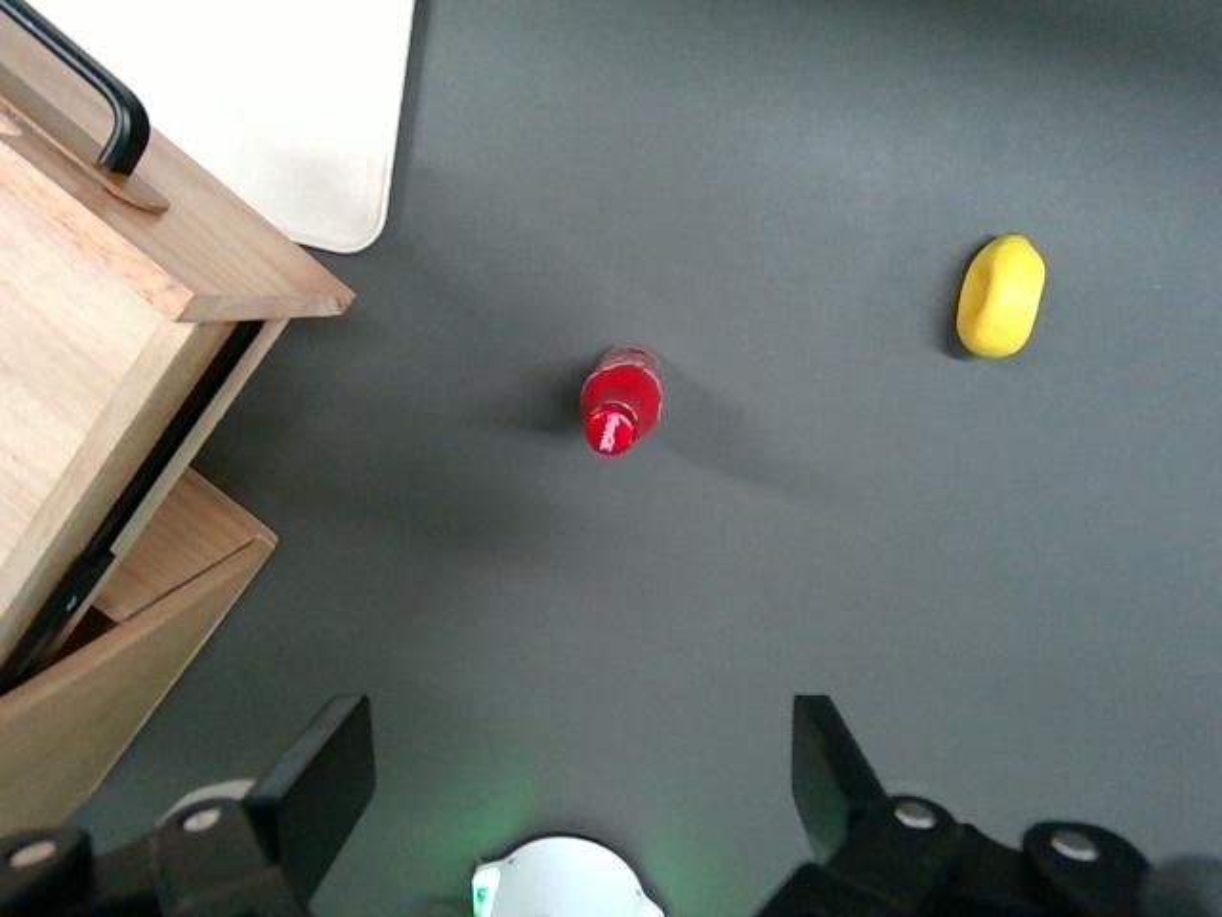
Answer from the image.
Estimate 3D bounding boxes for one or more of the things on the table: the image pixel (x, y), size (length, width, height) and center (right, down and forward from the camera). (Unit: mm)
- red bottle: [621, 400], [45, 45, 191], [12, -51, 490] mm
- yellow mango: [1003, 285], [82, 44, 55], [272, -116, 519] mm

